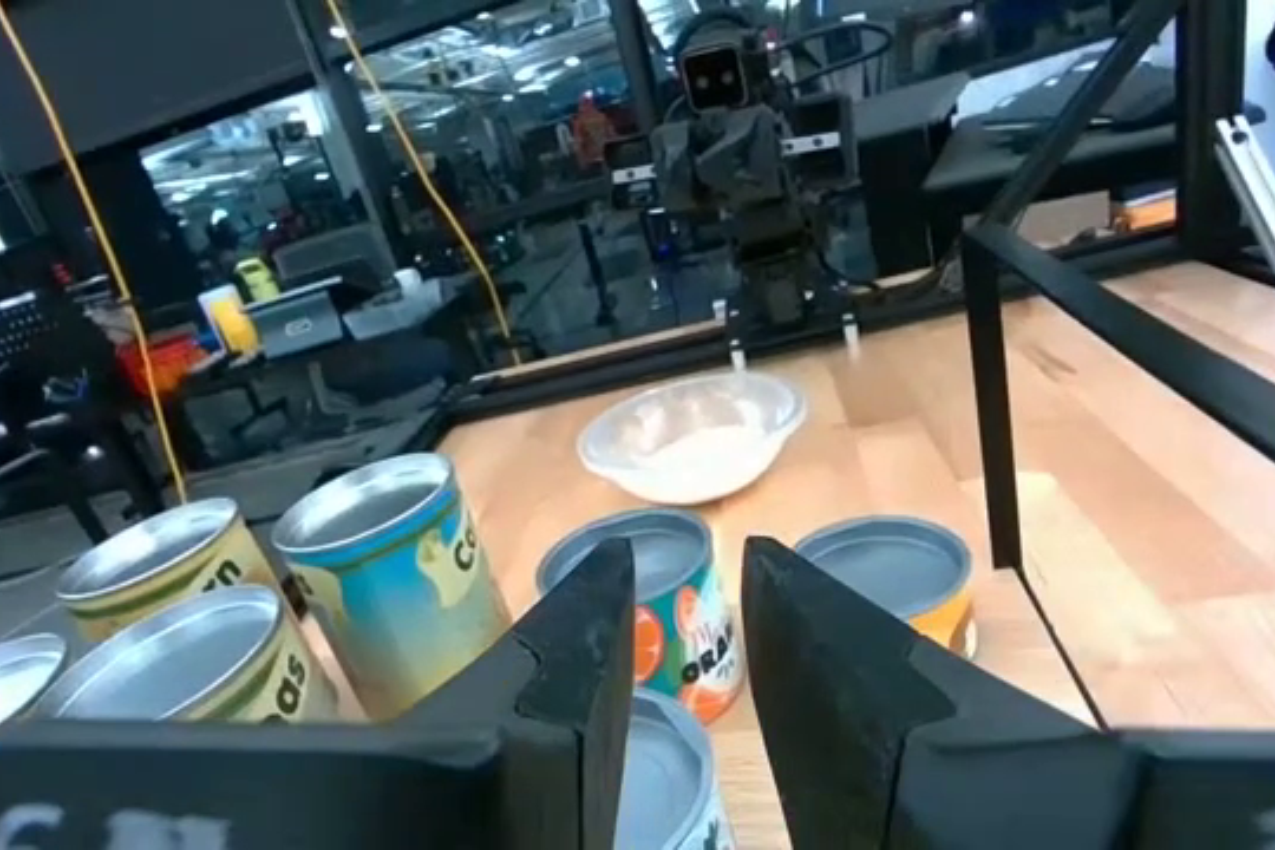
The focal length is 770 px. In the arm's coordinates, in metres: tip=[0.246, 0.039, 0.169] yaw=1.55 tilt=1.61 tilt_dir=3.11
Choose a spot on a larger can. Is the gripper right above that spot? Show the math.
Larger can: pixel (378, 544)
Going straight down, the gripper lands: below the picture
Offset right in the picture ≈ -0.105 m
Offset up in the picture ≈ 0.140 m
Picture right, in the arm's axes = (cos(yaw), sin(yaw)) = (cos(1.55), sin(1.55)) = (0.021, 1.000)
Picture up, in the arm's axes = (-sin(yaw), cos(yaw)) = (-1.000, 0.021)
Move = offset right × picture right + offset up × picture up = -0.105 × (0.021, 1.000) + 0.140 × (-1.000, 0.021) = (-0.142, -0.102) m
New position = tip + move = (0.246, 0.039) + (-0.142, -0.102) = (0.104, -0.063) m
Length of the move = √((-0.142)² + (-0.102)²) = 0.175 m
Lined up (within 0.02 m)? 0.175 ≥ 0.02, so no
